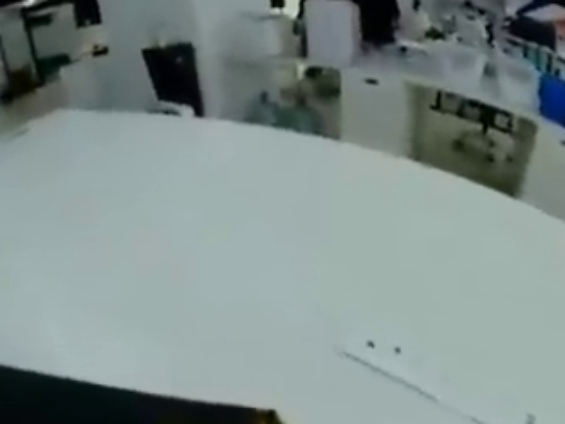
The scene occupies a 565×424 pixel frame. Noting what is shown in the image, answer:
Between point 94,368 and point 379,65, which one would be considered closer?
point 94,368

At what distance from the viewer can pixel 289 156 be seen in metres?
0.90

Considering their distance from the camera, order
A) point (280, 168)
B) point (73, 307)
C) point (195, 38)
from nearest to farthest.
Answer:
point (73, 307) → point (280, 168) → point (195, 38)

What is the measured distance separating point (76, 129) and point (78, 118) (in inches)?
7.71

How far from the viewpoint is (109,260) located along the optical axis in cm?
54.9

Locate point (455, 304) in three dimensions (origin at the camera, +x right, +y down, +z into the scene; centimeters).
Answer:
(25.0, 11.0, 49.0)

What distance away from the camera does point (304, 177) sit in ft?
2.63

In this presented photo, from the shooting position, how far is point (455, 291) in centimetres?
51.3

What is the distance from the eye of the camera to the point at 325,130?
2.70m

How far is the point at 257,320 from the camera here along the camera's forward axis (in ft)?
1.48

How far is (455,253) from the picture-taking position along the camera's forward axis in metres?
0.59

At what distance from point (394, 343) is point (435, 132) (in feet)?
12.18

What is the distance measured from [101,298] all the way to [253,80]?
2750 millimetres

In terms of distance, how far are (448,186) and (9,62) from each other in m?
6.33

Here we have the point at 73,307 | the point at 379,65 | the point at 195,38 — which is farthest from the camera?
the point at 195,38

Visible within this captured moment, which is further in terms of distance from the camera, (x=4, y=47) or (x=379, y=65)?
(x=4, y=47)

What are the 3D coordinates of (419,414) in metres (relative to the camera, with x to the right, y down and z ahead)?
(0.158, 0.194, 0.345)

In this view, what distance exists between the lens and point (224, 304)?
0.47 meters

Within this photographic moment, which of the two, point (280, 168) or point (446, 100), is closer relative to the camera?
point (280, 168)

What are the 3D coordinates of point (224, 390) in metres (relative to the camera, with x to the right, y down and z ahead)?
(-0.054, 0.182, 0.360)

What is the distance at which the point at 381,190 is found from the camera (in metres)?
0.76

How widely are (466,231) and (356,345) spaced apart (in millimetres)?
363

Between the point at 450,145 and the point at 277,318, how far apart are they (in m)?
3.49
